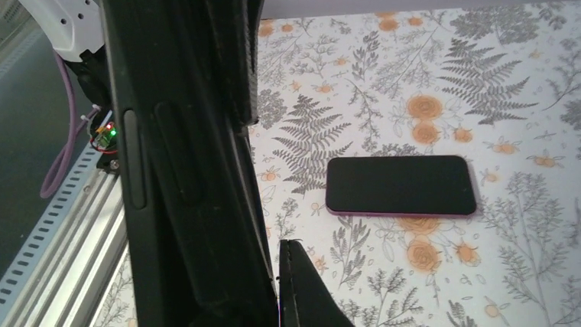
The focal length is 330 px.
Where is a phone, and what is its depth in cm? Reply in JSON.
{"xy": [419, 185], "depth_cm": 34.3}
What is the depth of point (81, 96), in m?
0.575
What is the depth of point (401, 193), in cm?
34.3
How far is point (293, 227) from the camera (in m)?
0.359
